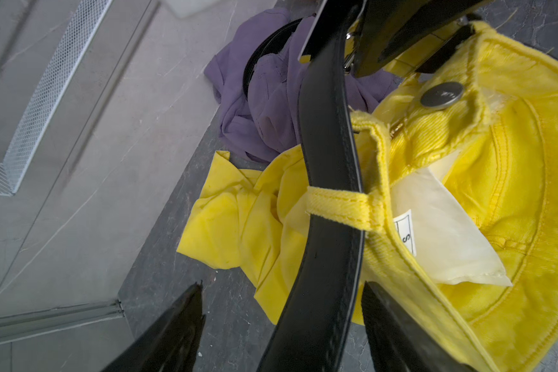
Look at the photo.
In the gripper frame, how far must I translate up or down so I'm aligned with the grey button seen at (441, 95) (mm)? A rough figure will do. Format: JSON Positive means down.
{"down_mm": -74}
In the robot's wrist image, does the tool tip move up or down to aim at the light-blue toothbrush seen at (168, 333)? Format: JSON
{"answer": null}
